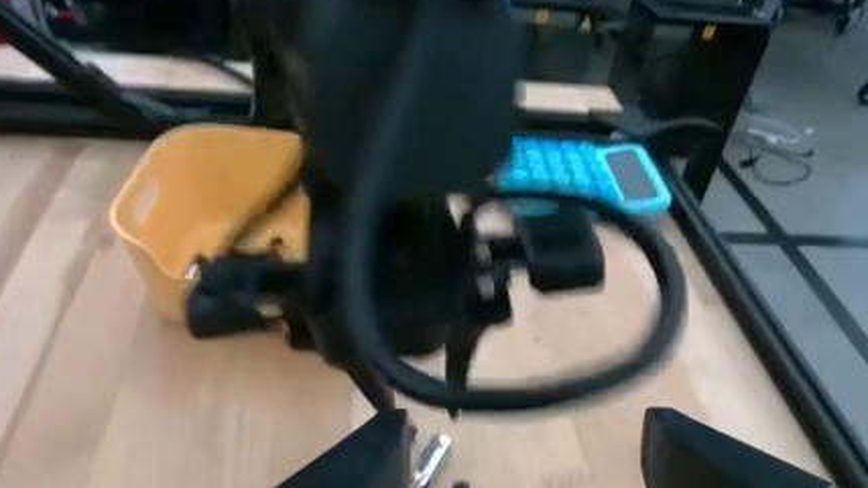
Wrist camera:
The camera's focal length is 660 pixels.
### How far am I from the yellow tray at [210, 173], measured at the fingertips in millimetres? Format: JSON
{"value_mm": 450}

